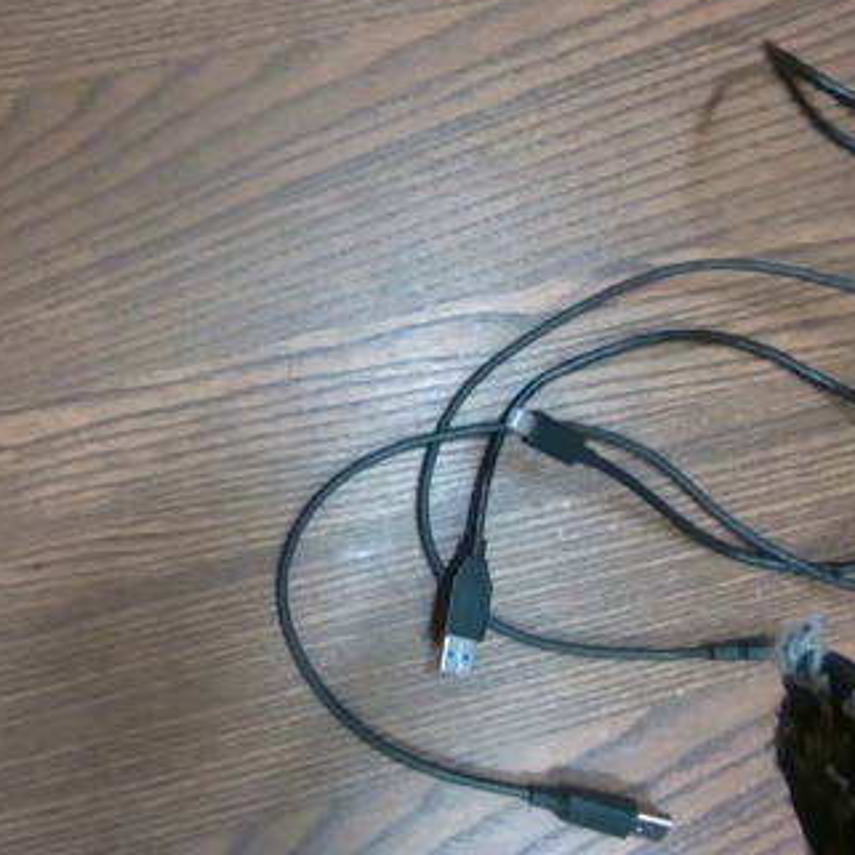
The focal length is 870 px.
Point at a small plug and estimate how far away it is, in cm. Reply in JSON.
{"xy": [467, 587], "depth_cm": 30.7}
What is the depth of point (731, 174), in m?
0.35
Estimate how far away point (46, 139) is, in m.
0.33
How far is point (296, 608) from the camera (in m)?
0.31
